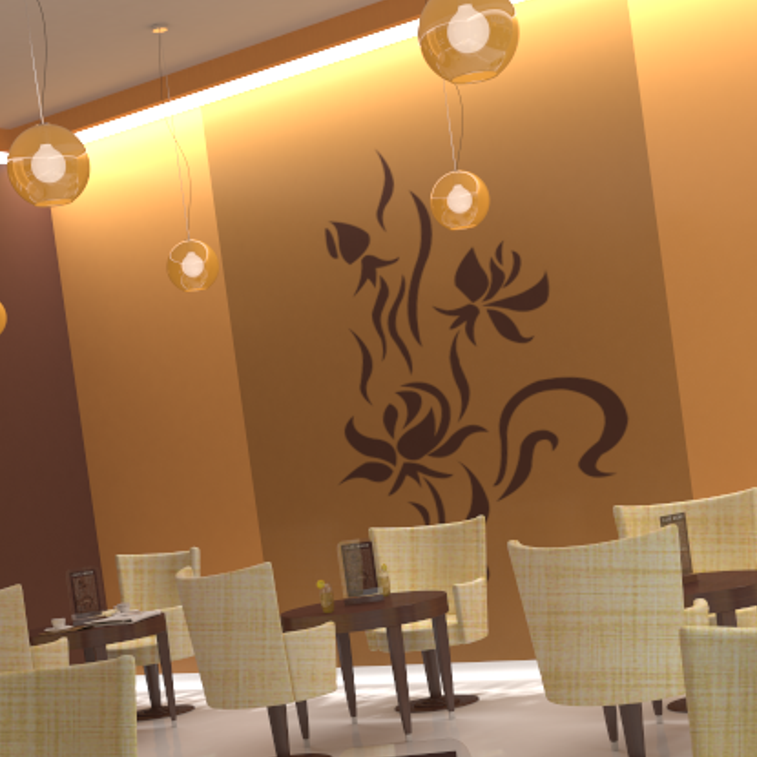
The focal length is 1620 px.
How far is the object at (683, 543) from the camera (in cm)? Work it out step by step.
Edges: (665, 514), (692, 577)
Real size ≈ 30.4 cm
Size in pixels = sqrt((692 - 665)^2 + (577 - 514)^2) = 69 px
Depth = focal length * real size / size in pixels = 1620 * 30.4 / 69 = 713.7 cm
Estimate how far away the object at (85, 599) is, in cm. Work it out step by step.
Edges: (87, 567), (87, 622)
Real size ≈ 32.5 cm
Size in pixels = 622 - 567 = 55 px
Depth = focal length * real size / size in pixels = 1620 * 32.5 / 55 = 957.3 cm
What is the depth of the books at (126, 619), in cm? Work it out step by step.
Edges: (90, 619), (160, 616)
Real size ≈ 40.2 cm
Size in pixels = sqrt((160 - 90)^2 + (619 - 616)^2) = 70 px
Depth = focal length * real size / size in pixels = 1620 * 40.2 / 70 = 930.3 cm
